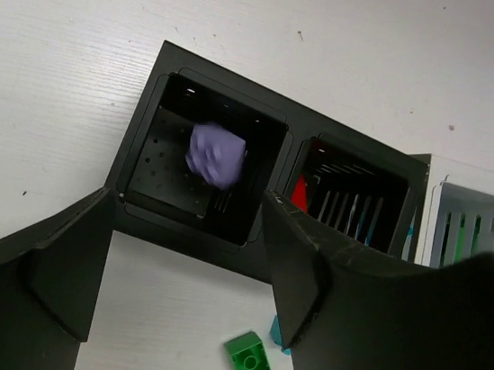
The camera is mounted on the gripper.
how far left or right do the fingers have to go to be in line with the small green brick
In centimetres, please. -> Right 4.7 centimeters.
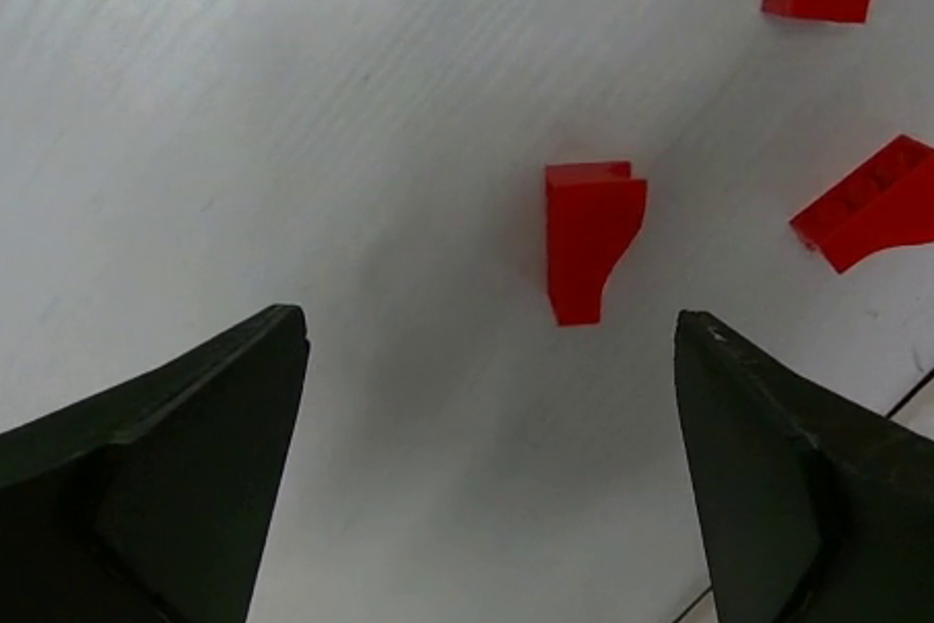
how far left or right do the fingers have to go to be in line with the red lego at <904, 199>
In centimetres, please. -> Right 8.8 centimeters.
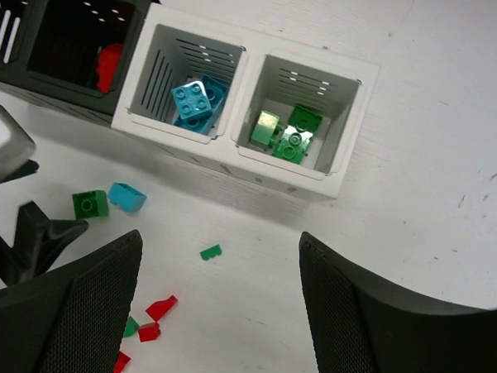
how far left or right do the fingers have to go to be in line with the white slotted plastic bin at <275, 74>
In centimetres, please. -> Right 4.2 centimeters.
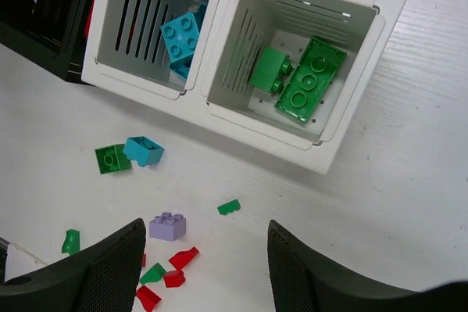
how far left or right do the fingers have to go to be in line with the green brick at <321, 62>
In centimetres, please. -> Right 9.2 centimeters.
